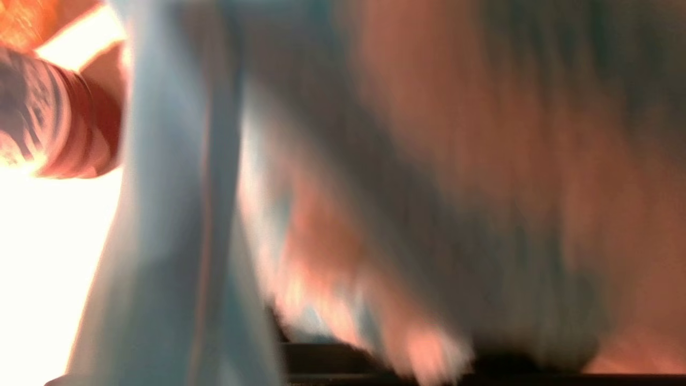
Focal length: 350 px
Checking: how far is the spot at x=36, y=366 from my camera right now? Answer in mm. Around 228 millimeters.
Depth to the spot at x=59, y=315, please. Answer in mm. The depth is 227 millimeters.
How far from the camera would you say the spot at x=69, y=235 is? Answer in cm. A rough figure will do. Close to 23 centimeters.
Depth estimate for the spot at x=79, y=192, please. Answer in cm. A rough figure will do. Roughly 23 centimeters from the viewpoint.
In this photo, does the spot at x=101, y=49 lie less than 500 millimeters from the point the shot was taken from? yes
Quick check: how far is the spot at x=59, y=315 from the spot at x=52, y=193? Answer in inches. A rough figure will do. Roughly 3 inches.
